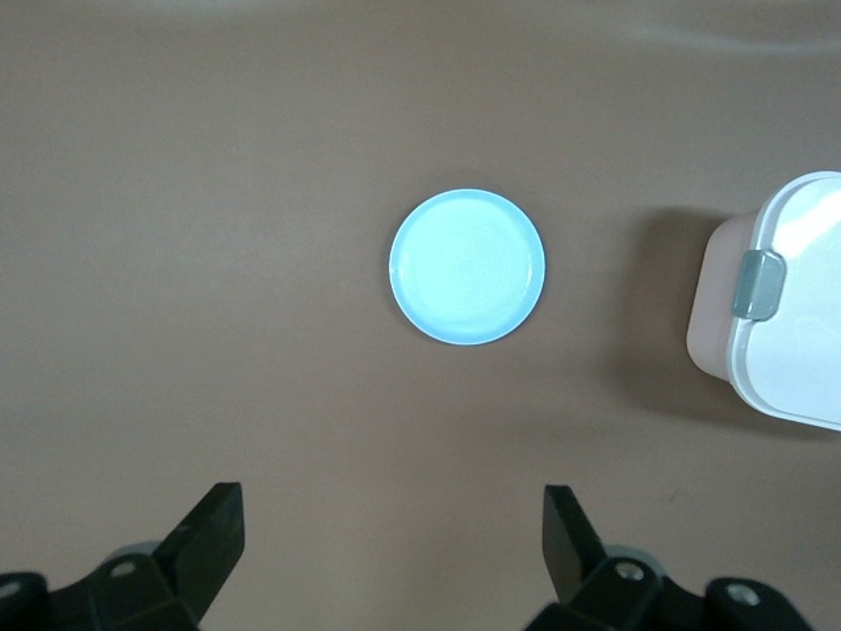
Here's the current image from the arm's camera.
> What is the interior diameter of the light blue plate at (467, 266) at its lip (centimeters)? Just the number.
17
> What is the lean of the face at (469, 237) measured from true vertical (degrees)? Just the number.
89
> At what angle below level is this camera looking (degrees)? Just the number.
87
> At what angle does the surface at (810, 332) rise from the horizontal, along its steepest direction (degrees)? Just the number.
1
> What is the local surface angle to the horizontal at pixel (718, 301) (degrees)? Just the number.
81
